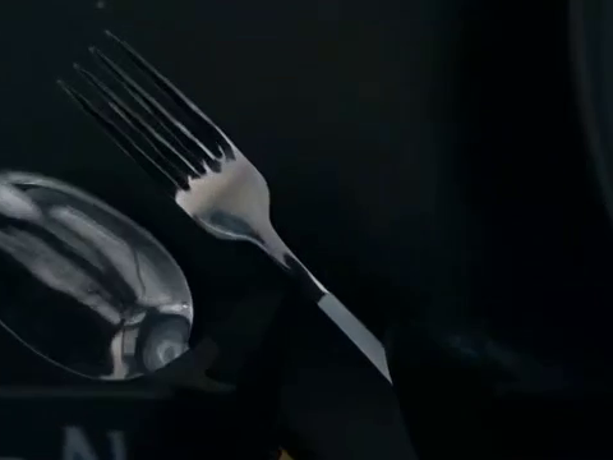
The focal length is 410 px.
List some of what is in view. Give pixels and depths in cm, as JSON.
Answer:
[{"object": "spoon", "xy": [67, 286], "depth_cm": 10.1}, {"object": "fork", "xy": [210, 192], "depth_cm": 10.2}]

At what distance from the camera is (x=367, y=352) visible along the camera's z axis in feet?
0.346

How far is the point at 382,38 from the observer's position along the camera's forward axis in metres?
0.103

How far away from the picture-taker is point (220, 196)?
102mm

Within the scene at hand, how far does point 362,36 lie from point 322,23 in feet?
0.034

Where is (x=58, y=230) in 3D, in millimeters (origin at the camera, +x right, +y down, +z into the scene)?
(-60, 0, 99)

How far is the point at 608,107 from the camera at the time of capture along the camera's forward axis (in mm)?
103

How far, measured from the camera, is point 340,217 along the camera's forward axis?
0.104 metres

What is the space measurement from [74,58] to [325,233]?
75 mm

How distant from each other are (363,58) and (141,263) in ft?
0.246

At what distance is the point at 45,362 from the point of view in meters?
0.106

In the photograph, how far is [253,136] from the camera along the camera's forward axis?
0.337 ft

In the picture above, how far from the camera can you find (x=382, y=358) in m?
0.106

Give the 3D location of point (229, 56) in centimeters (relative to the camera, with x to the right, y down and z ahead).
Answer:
(-1.9, -4.3, 10.2)

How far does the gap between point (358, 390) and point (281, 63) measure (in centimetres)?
8.5
